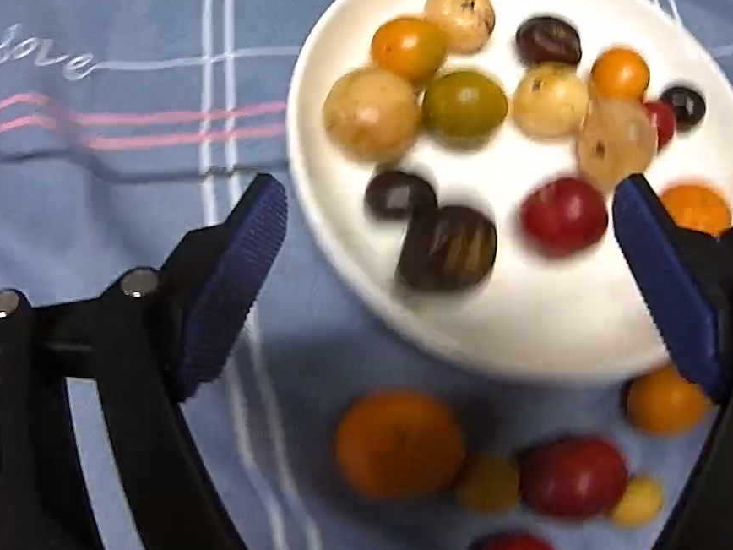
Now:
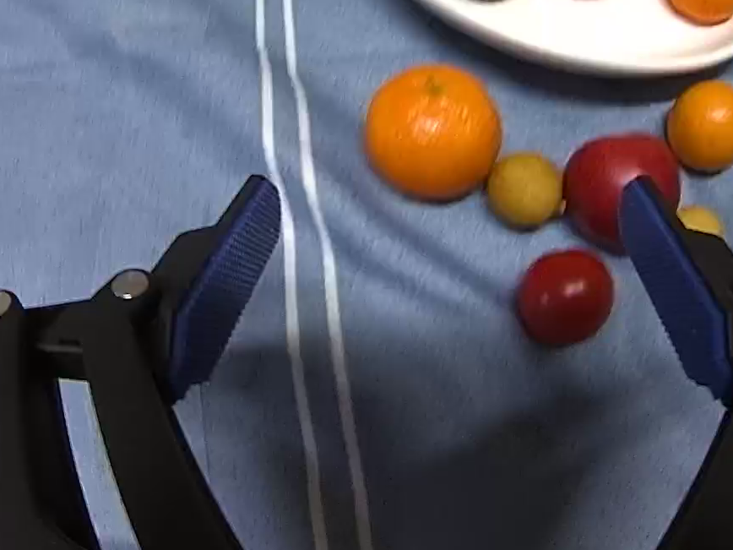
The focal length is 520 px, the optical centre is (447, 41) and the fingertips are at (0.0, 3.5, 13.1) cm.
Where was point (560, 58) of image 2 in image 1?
[525, 376]
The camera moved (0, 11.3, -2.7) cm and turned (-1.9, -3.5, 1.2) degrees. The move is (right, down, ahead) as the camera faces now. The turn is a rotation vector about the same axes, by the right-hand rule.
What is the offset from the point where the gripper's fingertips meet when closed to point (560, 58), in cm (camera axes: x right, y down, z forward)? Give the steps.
Same point in image 1: (525, 376)
Lens distortion: too large to triangulate
Depth by eye ≈ 18.9 cm
Right of the camera = (x - centre x) * depth / focal length = (560 - 447) * 18.9 / 520 = 4.1 cm
Down from the camera = (y - centre y) * depth / focal length = (58 - 41) * 18.9 / 520 = 0.6 cm
From the fingertips = (right, down, depth) - fingertips = (4.1, 0.6, 18.9) - (0.0, 3.5, 13.1) = (4.1, -2.9, 5.8) cm
If I closed now, would that point be between the fingertips? no
